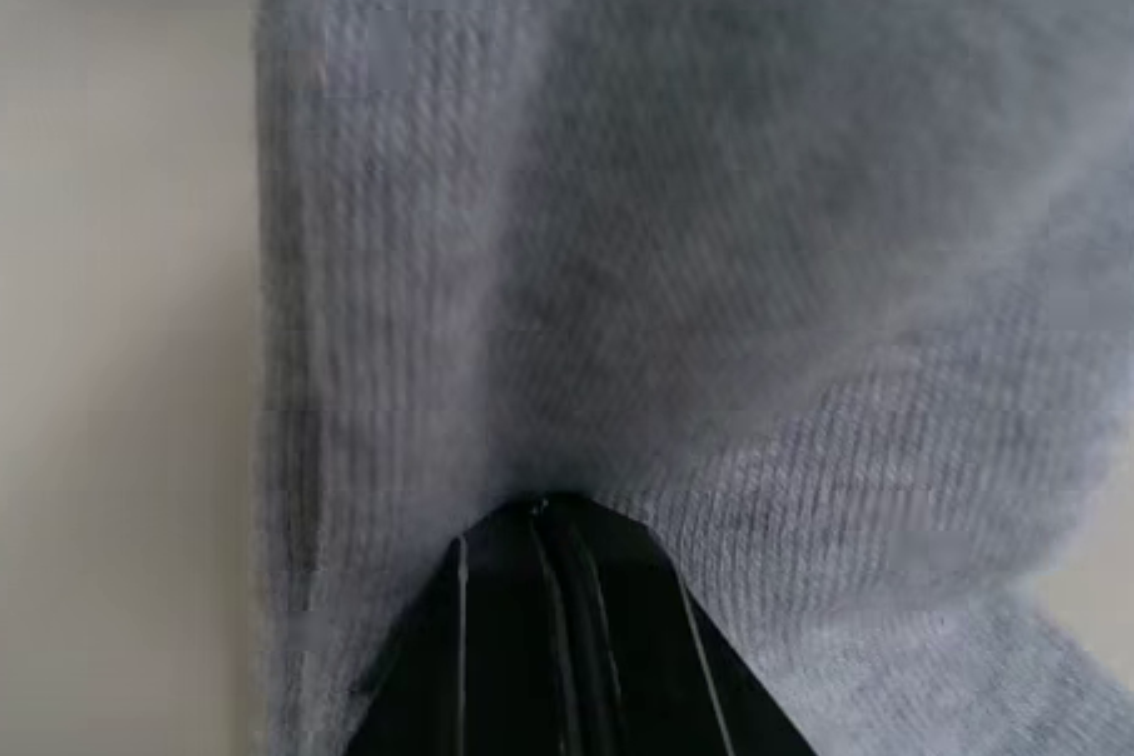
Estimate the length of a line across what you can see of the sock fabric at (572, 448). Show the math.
Actual span ≈ 7.6 cm
Endpoints: (266, 448), (1107, 448)
Span in the image = 1107 - 266 = 841 px
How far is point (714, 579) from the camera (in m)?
0.092
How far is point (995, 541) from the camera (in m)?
0.093
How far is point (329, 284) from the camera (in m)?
0.065
